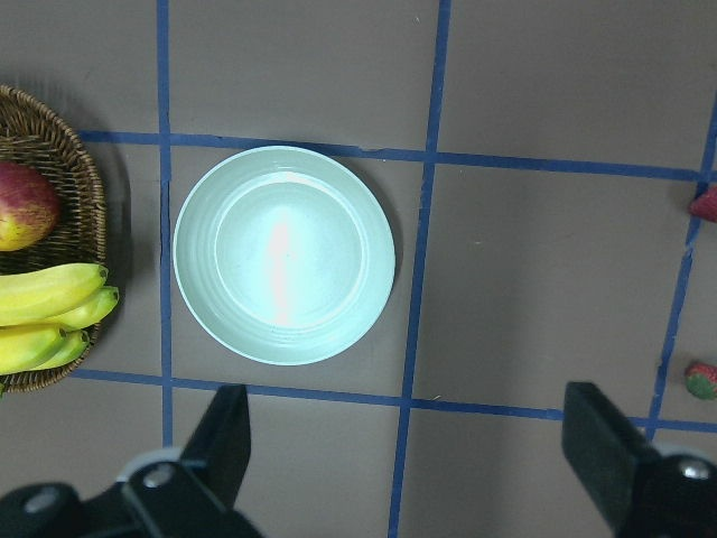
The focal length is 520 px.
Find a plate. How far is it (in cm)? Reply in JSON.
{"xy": [285, 257], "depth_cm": 48.3}
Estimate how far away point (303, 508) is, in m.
0.55
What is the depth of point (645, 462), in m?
0.11
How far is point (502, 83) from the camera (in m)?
0.45
